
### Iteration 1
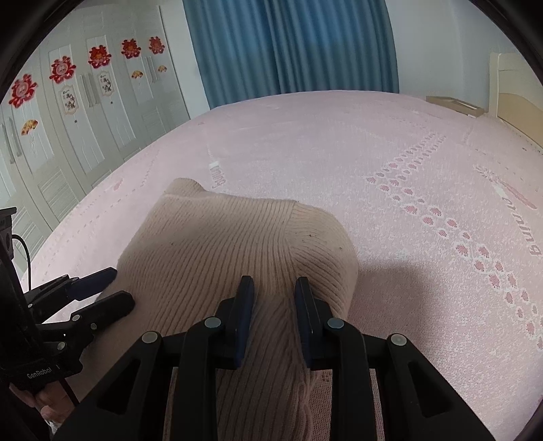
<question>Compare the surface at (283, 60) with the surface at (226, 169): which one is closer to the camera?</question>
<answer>surface at (226, 169)</answer>

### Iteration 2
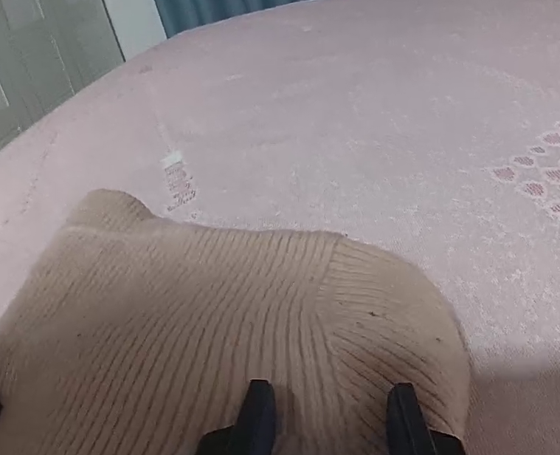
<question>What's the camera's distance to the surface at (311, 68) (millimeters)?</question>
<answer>567</answer>
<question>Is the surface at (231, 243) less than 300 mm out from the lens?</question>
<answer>yes</answer>
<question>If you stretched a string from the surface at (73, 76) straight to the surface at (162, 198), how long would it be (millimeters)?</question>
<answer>1985</answer>
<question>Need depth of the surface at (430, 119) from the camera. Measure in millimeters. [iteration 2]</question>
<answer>350</answer>
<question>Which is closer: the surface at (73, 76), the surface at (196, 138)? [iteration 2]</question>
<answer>surface at (196, 138)</answer>
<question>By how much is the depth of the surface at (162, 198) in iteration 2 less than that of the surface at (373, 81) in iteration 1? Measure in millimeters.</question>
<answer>954</answer>
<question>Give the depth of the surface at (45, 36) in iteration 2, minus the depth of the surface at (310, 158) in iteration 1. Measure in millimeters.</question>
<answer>1456</answer>
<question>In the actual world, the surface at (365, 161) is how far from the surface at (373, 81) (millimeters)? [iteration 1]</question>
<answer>1710</answer>
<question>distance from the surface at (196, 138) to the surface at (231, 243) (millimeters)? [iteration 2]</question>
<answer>303</answer>
